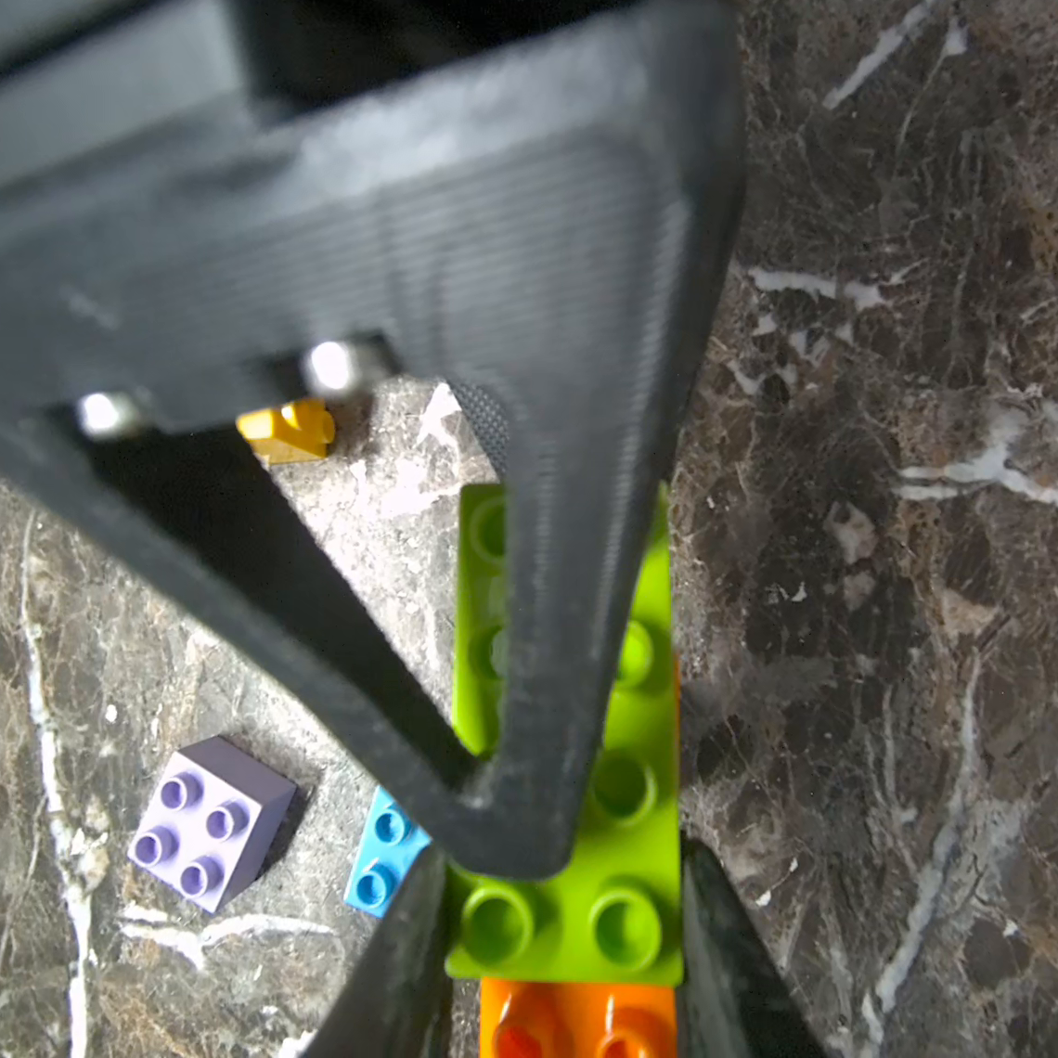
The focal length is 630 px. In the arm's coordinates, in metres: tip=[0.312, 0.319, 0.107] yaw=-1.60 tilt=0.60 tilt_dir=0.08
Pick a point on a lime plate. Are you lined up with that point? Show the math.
Lime plate: at (561, 917)
Going straight down, the gripper lands at: (556, 873)
Gap right in the image ≈ 0.001 m
Gap up in the image ≈ -0.001 m
Image right, in the arm's axes = (cos(yaw), sin(yaw)) = (cos(-1.60), sin(-1.60)) = (-0.029, -1.000)
Image up, in the arm's axes = (-sin(yaw), cos(yaw)) = (1.000, -0.029)
Move = gap right × image right + gap up × image up = 0.001 × (-0.029, -1.000) + (-0.001) × (1.000, -0.029) = (-0.001, -0.001) m
New position = tip + move = (0.312, 0.319) + (-0.001, -0.001) = (0.311, 0.318) m
Distance to move = √((-0.001)² + (-0.001)²) = 0.001 m
Lined up (within 0.02 m)? 0.001 < 0.02, so yes
